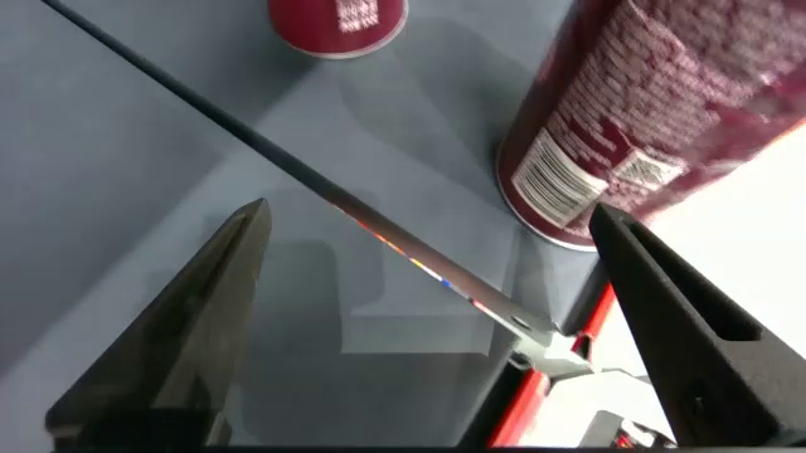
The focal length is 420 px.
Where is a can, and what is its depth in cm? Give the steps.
Location: (334, 29)
Edge pixels: (275, 29), (401, 29)
Size in pixels = 401 - 275 = 126 px
Real size ≈ 5.6 cm
Distance from the camera = focal length * real size / size in pixels = 420 * 5.6 / 126 = 18.7 cm
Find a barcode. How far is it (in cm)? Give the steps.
Location: (556, 186)
Edge pixels: (525, 157), (585, 208)
Size in pixels = sqrt((585 - 525)^2 + (208 - 157)^2) = 79 px
Real size ≈ 2.5 cm
Distance from the camera = focal length * real size / size in pixels = 420 * 2.5 / 79 = 13.3 cm
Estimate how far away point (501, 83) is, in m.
0.185
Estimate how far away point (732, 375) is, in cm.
7.4
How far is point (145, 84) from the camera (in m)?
0.178
